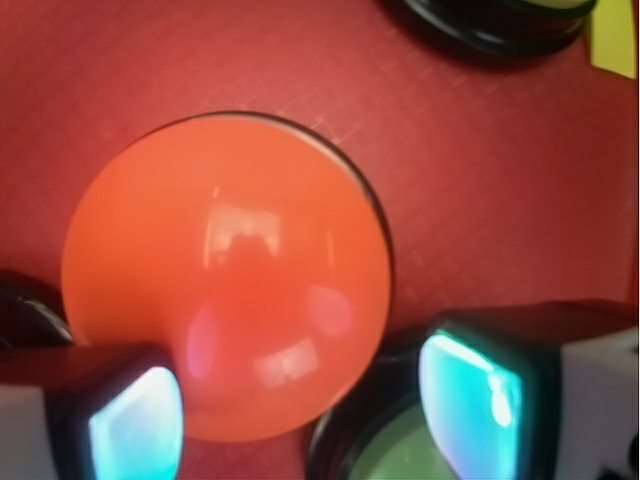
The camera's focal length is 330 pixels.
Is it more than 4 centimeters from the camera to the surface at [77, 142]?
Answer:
yes
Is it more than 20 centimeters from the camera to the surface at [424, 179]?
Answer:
no
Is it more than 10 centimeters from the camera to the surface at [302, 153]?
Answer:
no
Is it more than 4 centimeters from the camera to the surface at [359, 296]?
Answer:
yes
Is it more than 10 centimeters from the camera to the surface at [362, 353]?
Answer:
no
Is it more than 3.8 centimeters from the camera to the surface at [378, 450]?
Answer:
yes
